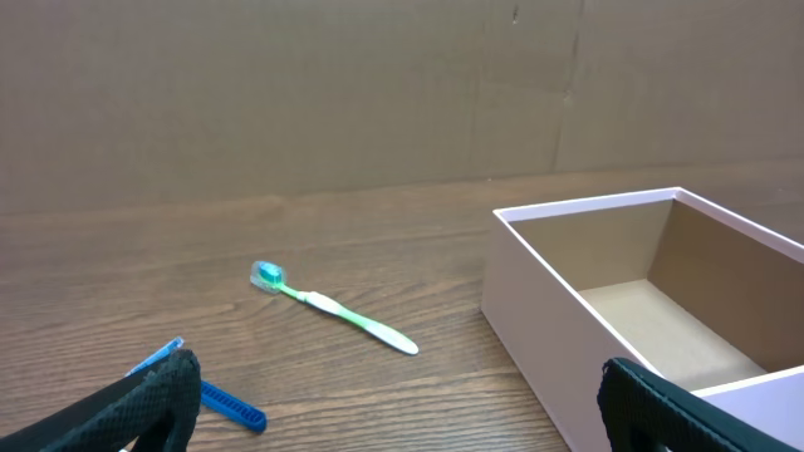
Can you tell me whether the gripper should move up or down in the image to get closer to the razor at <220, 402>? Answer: down
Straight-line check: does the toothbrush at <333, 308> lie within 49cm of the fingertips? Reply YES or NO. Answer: YES
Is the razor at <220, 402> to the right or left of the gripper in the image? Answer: left
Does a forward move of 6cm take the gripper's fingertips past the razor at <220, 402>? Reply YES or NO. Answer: NO
